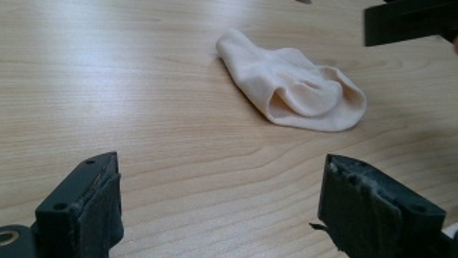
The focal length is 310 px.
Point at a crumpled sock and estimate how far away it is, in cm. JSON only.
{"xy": [296, 88], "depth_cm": 21.2}
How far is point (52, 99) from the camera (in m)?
0.162
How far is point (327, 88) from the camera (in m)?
0.224
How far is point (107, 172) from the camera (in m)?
0.087
